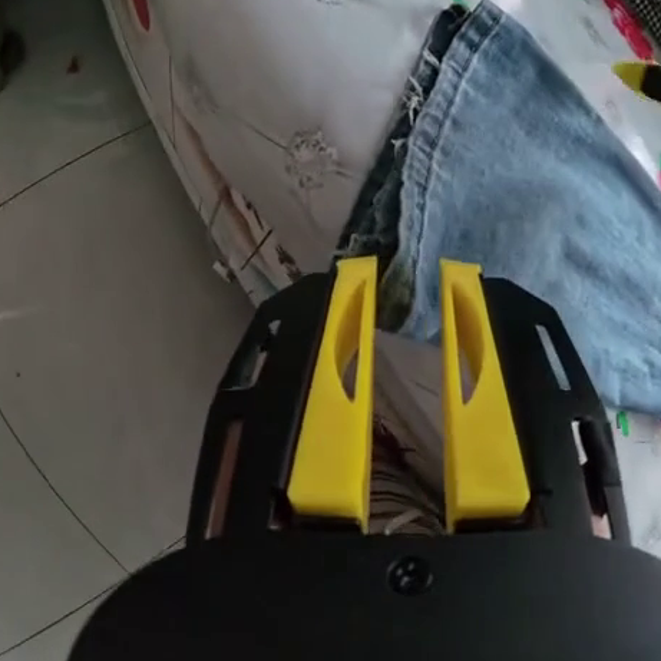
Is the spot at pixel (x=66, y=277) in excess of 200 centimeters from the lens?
Nope.
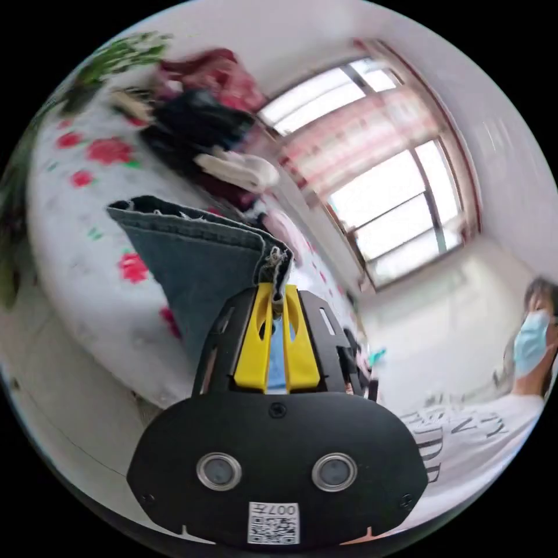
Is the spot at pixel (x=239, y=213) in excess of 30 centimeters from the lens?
Yep.
